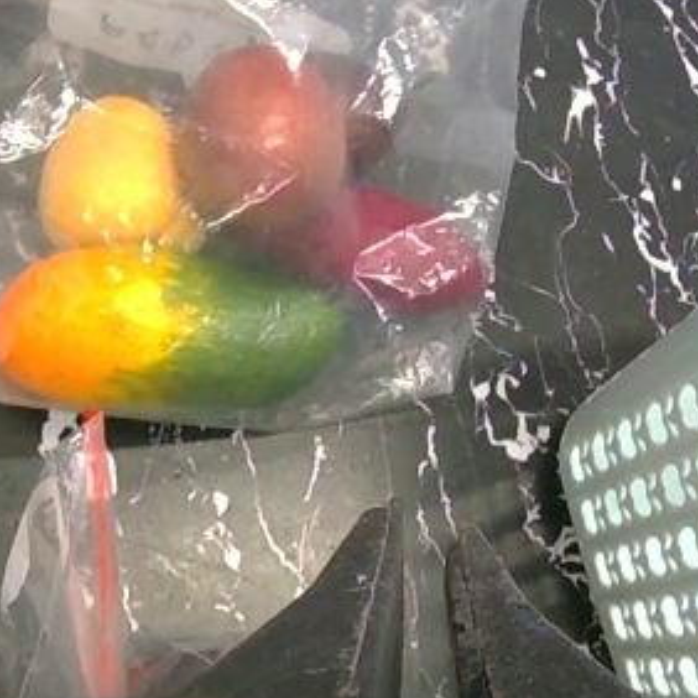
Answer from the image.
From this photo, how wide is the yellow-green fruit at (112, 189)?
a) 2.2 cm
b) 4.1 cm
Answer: b) 4.1 cm
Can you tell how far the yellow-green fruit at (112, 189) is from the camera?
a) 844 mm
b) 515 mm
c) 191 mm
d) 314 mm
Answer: d) 314 mm
